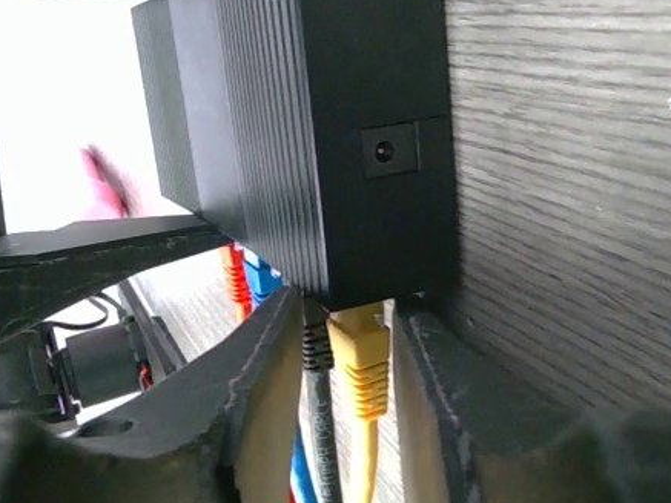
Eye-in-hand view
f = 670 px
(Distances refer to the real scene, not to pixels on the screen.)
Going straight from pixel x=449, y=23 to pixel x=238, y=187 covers 6.2cm.
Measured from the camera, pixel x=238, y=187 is 15.3cm away.
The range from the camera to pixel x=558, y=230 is 10.2cm.
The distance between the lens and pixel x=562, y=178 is 9.9cm.
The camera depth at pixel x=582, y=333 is 10.2cm.
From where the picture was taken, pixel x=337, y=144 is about 11.2cm away.
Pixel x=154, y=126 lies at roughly 22.1cm from the camera.
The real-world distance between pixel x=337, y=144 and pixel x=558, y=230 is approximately 3.9cm.
